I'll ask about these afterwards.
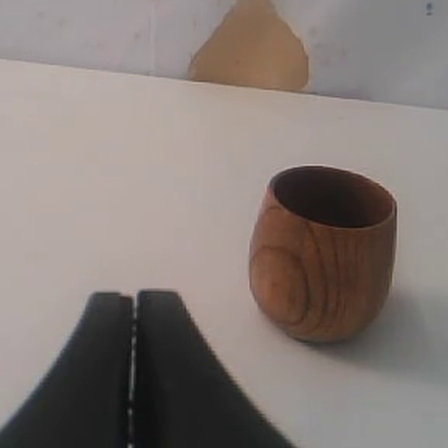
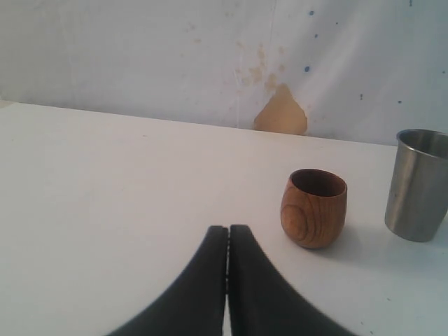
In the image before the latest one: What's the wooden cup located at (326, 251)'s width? Something like 6.0 cm.
